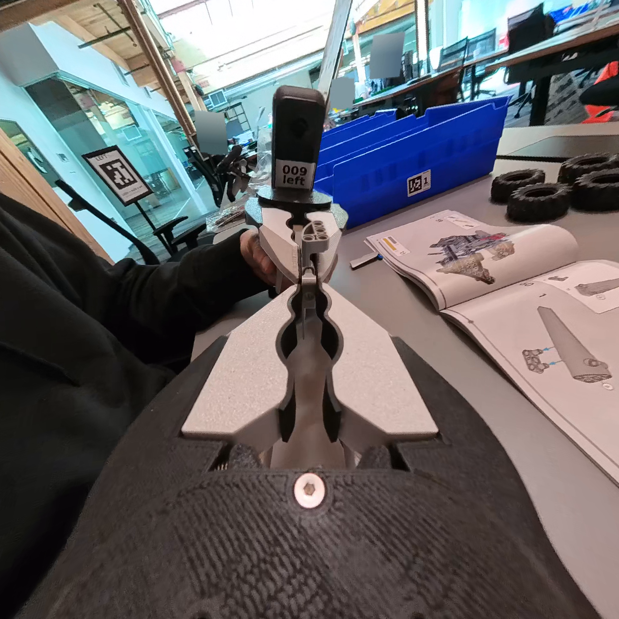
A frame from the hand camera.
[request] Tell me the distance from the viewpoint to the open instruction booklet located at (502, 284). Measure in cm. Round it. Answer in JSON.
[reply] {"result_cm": 23}
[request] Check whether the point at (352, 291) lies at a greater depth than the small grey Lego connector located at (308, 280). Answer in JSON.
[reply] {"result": true}
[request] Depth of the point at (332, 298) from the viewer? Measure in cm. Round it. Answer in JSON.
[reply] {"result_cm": 12}
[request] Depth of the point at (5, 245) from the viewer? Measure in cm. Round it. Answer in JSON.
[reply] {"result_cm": 23}
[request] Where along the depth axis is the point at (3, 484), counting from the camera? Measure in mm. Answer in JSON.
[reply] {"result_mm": 158}
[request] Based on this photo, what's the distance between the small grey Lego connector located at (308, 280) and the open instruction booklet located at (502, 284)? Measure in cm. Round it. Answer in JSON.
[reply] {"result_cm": 19}
